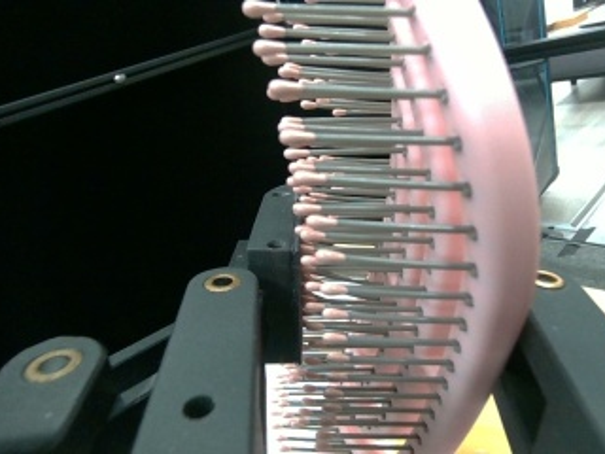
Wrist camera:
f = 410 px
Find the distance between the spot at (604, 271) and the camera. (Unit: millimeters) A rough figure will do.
1385
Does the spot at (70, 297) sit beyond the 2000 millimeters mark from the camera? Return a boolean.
False
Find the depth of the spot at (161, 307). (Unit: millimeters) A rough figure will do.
1195
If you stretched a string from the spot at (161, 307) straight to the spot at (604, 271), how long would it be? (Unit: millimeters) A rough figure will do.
1486
